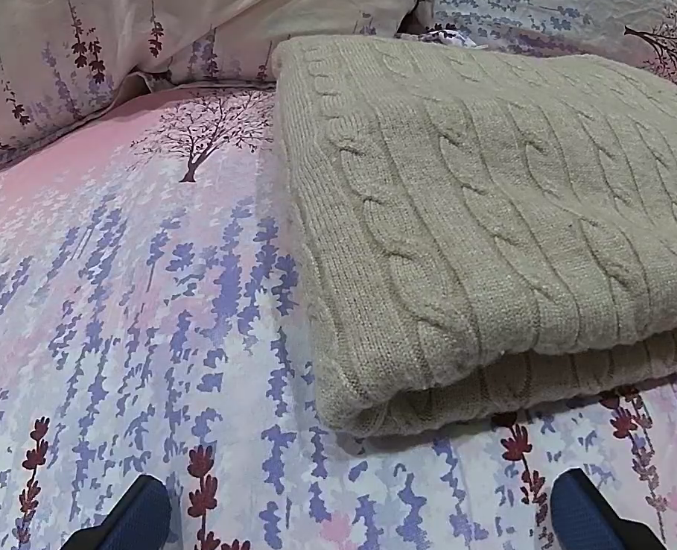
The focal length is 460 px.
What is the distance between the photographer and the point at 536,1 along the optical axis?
278mm

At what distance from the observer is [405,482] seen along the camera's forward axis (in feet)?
0.355

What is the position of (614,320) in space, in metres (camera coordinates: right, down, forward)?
(0.070, 0.009, 0.101)

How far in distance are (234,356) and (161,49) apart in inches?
9.20

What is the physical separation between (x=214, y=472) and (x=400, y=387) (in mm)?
55

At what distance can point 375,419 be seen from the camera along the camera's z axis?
107 millimetres

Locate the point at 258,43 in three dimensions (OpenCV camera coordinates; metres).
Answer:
(-0.053, -0.155, 0.274)

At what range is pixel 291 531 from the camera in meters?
0.099

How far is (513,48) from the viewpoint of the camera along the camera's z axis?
29.9 cm

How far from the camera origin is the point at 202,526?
9.9 centimetres

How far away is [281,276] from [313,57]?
9.9cm

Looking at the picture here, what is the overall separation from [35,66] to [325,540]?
0.322 metres

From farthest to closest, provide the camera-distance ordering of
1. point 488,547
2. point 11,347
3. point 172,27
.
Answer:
1. point 172,27
2. point 11,347
3. point 488,547

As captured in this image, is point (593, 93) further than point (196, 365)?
Yes

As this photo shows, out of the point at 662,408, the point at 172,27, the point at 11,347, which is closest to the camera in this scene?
the point at 662,408

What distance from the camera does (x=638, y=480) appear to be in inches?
3.98

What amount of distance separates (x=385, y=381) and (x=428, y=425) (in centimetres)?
2.5

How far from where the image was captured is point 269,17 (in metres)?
0.264

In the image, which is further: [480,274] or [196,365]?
[196,365]

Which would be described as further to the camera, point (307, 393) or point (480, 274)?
point (307, 393)

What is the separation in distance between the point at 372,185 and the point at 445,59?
0.325 ft

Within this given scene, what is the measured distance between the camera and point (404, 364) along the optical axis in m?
0.097

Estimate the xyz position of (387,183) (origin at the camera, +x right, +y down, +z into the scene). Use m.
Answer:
(0.013, -0.025, 0.122)
